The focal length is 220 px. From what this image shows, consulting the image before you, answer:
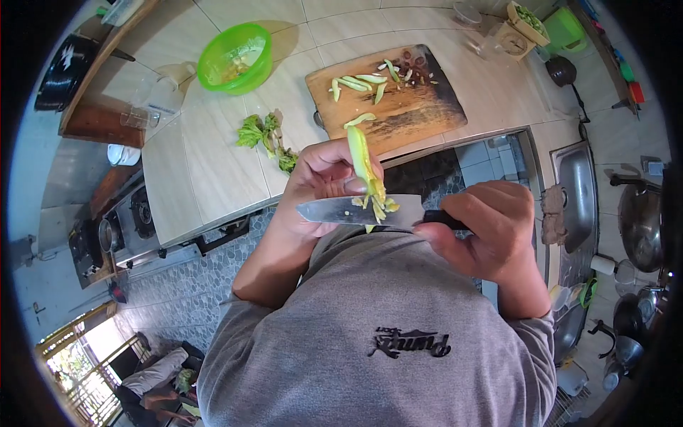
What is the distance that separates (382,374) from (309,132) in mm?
536

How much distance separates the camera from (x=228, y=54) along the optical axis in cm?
46.8

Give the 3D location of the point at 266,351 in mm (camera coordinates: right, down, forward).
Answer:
(-72, 124, 168)

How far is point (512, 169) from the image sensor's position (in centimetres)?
126.0

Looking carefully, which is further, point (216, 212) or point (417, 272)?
point (216, 212)

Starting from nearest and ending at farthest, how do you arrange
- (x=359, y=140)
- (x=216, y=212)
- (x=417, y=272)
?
(x=359, y=140) → (x=417, y=272) → (x=216, y=212)

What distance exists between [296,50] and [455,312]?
717 millimetres

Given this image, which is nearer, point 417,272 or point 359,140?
point 359,140

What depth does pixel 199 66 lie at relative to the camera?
0.402 m

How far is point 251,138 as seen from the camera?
20.63 inches

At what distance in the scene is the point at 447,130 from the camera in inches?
20.04

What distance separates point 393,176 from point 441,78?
34.98 inches

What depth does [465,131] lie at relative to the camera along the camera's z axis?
0.511 meters

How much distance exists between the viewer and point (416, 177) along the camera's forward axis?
4.544 feet

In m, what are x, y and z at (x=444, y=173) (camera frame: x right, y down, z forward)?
(0.688, -0.302, 1.357)

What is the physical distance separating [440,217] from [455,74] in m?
0.602

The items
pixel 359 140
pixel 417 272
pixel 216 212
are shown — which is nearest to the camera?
pixel 359 140

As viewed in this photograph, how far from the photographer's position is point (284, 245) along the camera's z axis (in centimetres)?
24.4

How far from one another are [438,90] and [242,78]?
514mm

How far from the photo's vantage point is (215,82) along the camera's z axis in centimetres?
47.6

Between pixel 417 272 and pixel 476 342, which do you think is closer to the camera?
pixel 476 342

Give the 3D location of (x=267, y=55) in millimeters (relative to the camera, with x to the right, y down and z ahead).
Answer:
(-188, -402, 410)

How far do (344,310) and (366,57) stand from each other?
59.6 centimetres
